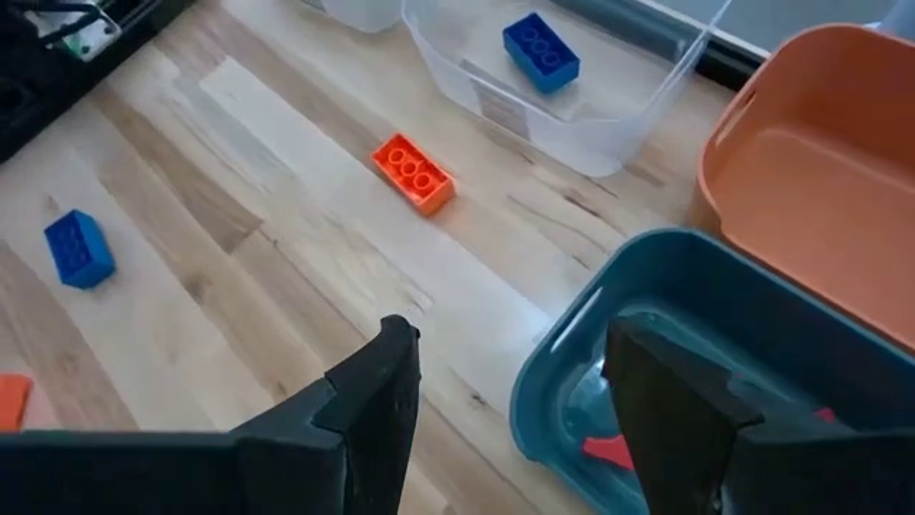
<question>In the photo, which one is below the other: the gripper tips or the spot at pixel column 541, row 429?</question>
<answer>The spot at pixel column 541, row 429.</answer>
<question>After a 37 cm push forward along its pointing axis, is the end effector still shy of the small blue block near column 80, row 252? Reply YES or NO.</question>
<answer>NO.</answer>
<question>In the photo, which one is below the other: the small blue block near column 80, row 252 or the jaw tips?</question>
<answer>The jaw tips.</answer>
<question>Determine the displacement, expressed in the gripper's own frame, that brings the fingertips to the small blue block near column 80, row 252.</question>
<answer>33.5 cm to the left, 7.3 cm down, 27.0 cm forward.</answer>
